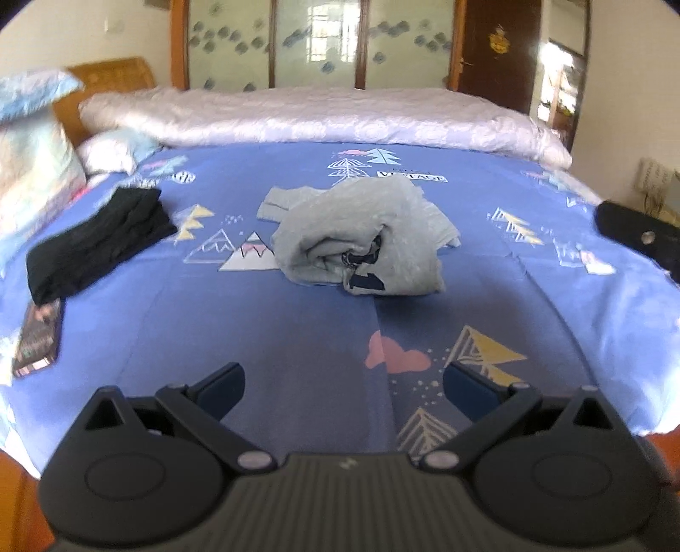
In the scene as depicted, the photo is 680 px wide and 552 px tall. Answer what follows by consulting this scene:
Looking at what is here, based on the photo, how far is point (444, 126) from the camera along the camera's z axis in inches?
33.48

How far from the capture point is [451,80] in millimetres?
1749

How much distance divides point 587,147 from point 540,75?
1013 mm

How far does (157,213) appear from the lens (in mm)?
437

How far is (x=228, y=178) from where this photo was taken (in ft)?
2.059

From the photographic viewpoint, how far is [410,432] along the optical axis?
22.2 cm

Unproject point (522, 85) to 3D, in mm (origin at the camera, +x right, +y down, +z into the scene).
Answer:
(1451, -1713, 1890)

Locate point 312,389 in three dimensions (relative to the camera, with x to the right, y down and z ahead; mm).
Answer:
(-31, 83, 253)

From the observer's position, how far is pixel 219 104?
1.108m

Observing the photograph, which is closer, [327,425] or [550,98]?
[327,425]

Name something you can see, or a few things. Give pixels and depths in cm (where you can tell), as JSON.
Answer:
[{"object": "rolled white quilt", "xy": [323, 119], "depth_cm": 85.4}, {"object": "blue patterned bed sheet", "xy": [297, 339], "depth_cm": 29.6}, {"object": "phone", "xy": [38, 335]}]

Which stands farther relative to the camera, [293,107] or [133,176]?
[293,107]

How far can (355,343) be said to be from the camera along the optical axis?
0.295 metres

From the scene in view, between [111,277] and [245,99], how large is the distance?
1.170m

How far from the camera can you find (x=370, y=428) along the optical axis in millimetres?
226

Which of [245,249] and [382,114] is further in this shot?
[382,114]

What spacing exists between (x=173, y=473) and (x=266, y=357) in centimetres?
23.4

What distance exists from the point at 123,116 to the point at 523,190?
1297mm
